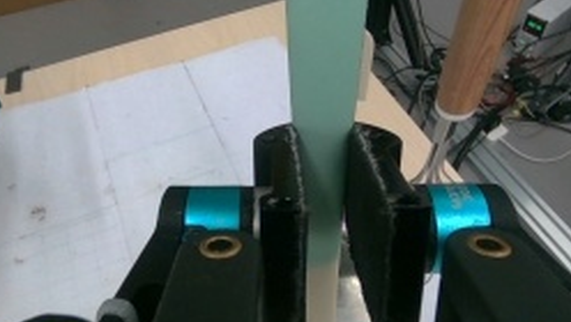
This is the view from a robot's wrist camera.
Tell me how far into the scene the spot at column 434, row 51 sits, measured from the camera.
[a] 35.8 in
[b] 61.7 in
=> b
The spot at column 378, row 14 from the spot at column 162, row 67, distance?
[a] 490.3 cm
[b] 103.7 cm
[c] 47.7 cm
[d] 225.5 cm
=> b
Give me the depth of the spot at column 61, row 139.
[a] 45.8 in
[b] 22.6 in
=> b
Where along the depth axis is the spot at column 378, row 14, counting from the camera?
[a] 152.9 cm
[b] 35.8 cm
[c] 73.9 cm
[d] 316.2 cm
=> a
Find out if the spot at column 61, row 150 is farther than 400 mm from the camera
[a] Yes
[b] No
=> a
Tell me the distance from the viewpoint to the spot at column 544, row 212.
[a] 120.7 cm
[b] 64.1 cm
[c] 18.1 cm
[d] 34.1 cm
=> a
